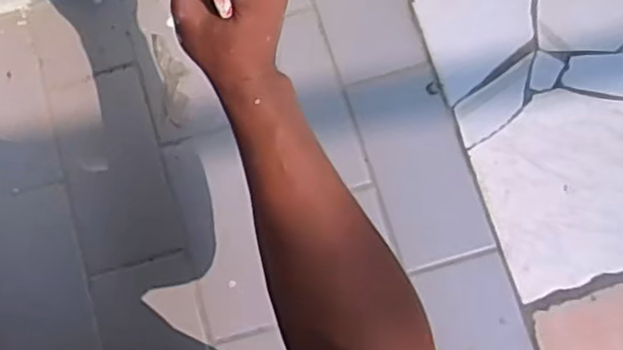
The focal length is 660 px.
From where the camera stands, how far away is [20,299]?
0.645 metres

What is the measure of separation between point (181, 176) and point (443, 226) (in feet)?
0.895

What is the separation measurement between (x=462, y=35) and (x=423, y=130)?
11.1 centimetres

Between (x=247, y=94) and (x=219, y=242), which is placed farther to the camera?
(x=219, y=242)

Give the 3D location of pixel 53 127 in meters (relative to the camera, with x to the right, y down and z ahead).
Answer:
(-0.272, -0.049, 0.661)

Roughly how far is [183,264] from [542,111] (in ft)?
1.335

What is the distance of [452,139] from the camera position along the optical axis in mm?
717

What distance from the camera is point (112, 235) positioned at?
663 millimetres

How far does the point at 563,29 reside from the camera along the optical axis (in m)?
0.737

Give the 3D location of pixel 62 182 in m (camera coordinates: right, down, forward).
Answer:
(-0.259, 0.008, 0.659)

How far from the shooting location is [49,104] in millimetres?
661

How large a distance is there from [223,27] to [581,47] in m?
0.460

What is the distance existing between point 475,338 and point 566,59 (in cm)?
30.6

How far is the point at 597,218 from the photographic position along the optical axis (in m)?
0.734

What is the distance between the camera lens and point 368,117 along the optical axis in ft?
2.314

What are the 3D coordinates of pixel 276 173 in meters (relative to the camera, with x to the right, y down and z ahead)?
(-0.026, -0.002, 0.451)

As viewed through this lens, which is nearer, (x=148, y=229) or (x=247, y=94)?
(x=247, y=94)

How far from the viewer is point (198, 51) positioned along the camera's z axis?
450 millimetres

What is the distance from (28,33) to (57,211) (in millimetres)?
194

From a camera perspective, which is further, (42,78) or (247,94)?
(42,78)

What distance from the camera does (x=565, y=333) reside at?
0.711m
